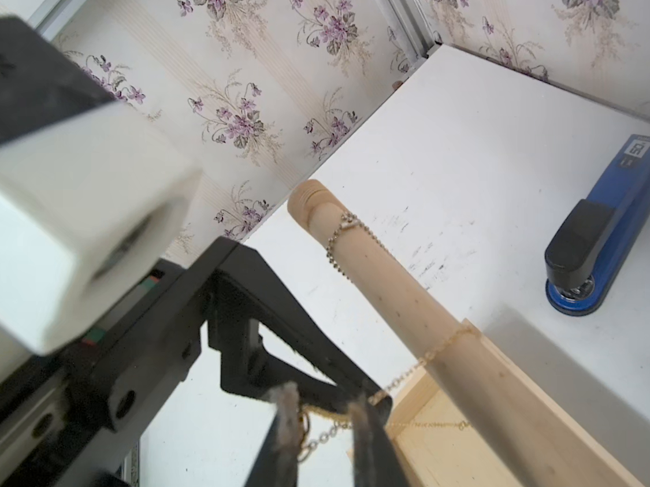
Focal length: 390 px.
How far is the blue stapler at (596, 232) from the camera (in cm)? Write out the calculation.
Real size ≈ 15.4 cm
Edge pixels: (556, 308), (648, 136)
Size in pixels = √((648 − 556)² + (308 − 136)²) = 195 px
Distance = focal length × real size ÷ size in pixels = 390 × 15.4 ÷ 195 = 30.8 cm
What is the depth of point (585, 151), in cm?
39.0
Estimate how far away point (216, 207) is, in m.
0.719
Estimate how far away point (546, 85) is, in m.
0.460
